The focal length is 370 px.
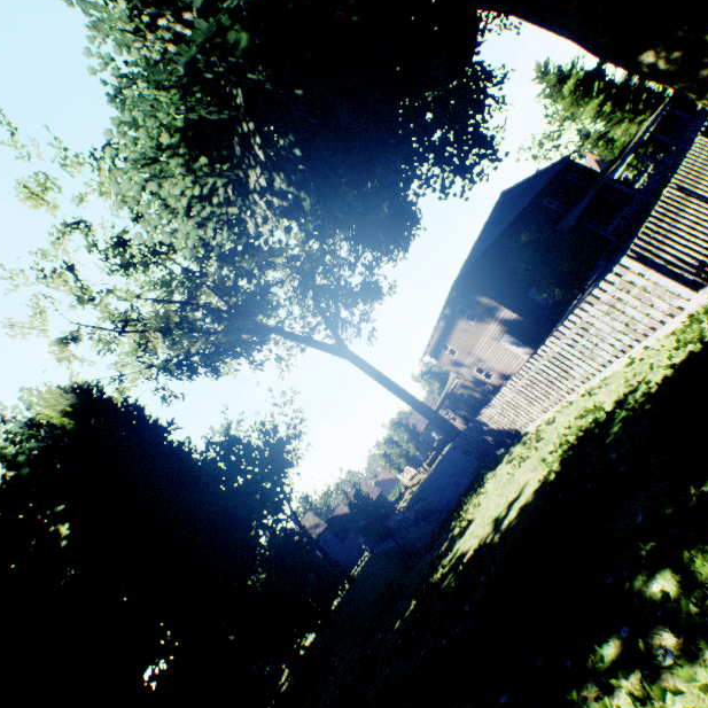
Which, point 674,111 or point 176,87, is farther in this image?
point 674,111

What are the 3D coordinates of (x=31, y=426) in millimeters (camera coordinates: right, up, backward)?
(-32877, -7416, -37809)

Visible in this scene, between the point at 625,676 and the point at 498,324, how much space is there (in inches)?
987

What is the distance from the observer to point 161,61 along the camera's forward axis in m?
11.7

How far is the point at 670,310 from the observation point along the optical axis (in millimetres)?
5987

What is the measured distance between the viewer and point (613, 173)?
2441 cm

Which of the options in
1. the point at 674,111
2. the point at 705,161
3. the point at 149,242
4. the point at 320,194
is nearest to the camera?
the point at 705,161

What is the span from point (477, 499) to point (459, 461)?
11.3 m

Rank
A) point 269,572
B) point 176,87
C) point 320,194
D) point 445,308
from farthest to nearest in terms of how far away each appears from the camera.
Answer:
point 445,308 → point 269,572 → point 320,194 → point 176,87

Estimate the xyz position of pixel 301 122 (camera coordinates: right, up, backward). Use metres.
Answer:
(-1.90, 8.43, -13.39)

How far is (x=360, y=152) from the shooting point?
15.5 meters

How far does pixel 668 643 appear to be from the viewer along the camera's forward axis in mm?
2501

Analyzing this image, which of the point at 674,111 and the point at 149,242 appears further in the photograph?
the point at 674,111

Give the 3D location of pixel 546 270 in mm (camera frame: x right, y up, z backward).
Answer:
(11185, 4829, -21145)

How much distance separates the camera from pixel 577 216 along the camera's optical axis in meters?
27.3

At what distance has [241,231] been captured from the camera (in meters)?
17.1

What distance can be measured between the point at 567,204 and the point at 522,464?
98.1 feet

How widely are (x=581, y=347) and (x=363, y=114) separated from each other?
10.0 m

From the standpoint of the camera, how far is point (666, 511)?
337 cm

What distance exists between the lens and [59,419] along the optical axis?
84.0ft

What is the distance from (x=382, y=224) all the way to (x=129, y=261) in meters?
13.5

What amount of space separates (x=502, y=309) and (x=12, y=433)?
46460 millimetres

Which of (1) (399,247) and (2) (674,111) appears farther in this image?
(2) (674,111)
